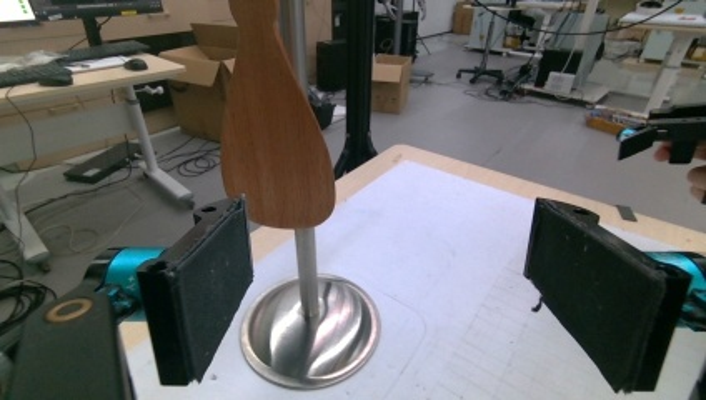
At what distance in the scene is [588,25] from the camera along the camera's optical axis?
3101mm

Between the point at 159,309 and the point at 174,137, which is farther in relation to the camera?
the point at 174,137

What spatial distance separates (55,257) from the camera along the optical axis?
1.418m

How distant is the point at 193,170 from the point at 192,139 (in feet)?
1.631

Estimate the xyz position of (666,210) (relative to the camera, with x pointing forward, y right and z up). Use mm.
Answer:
(1801, 1576, -55)

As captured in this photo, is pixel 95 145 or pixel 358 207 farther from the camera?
pixel 95 145

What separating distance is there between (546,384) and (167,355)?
37.7 cm

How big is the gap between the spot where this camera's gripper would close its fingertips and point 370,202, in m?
0.491

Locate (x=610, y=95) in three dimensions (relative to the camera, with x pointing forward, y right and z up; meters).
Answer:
(3.517, 2.521, 1.022)

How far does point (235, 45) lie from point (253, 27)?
7.920ft

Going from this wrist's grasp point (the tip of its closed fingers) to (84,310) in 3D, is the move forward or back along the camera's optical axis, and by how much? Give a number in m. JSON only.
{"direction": "back", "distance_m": 0.056}

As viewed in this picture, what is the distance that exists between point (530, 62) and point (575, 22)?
0.470m

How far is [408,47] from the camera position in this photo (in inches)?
166.49

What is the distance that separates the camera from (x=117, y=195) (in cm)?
180.9

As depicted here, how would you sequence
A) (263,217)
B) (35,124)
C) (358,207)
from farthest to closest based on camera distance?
(35,124) > (358,207) > (263,217)

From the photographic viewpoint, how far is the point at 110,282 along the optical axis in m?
0.072

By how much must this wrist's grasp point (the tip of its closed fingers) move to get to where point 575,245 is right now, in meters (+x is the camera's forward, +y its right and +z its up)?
(-0.033, 0.040, -0.003)

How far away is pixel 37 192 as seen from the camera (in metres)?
1.820

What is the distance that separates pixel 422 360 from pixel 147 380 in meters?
0.262

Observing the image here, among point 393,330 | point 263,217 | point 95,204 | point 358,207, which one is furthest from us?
point 95,204

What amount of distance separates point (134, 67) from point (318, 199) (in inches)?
57.91

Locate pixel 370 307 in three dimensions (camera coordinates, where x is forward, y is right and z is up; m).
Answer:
(0.411, 0.020, -0.122)

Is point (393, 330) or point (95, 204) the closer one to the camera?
point (393, 330)

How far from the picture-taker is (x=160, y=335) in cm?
6.5

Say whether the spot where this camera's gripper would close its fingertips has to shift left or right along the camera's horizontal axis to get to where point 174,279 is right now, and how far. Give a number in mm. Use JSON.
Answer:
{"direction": "left", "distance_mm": 41}

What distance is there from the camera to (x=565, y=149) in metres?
2.415

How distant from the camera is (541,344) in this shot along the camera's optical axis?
14.76 inches
